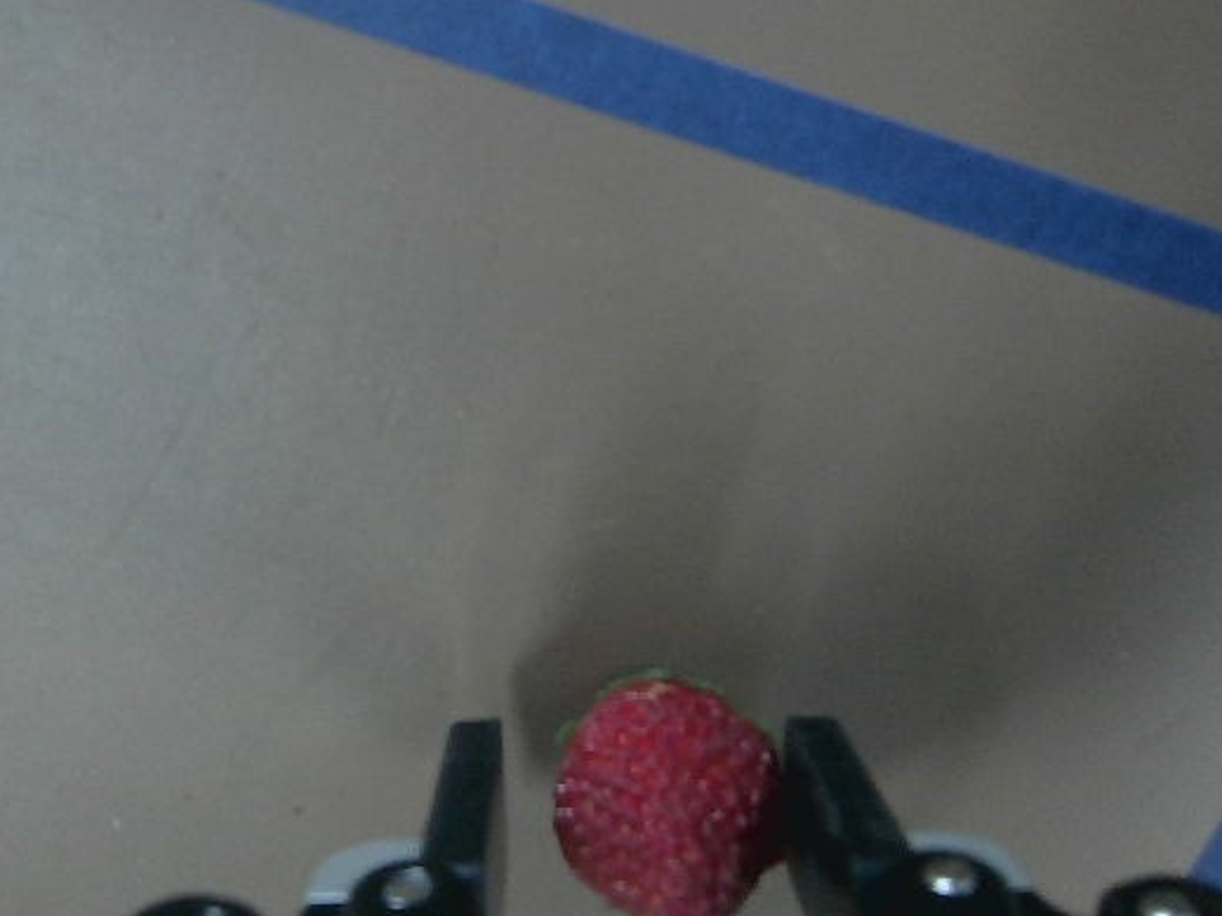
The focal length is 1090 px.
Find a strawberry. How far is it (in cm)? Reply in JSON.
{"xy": [667, 787], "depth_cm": 13.4}
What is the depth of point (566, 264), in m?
0.140
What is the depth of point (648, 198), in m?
0.137
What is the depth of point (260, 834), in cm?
16.8
